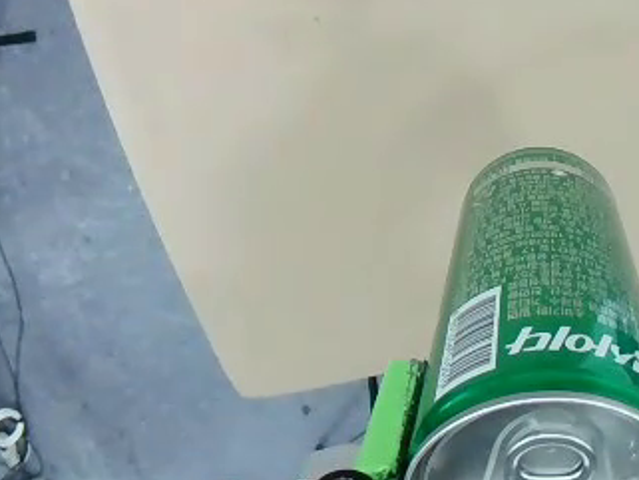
Measured from the camera, the farther of the surface at column 361, row 309 and the surface at column 514, row 423 is the surface at column 361, row 309.
Measured from the camera, the can at column 544, row 369 is 10.9 centimetres away.
From the viewpoint, the surface at column 74, row 214 is farther than the surface at column 572, row 371 by approximately 154.3 centimetres.
The actual distance between the can at column 544, row 369 and the surface at column 74, row 214 is close to 166.3 centimetres.
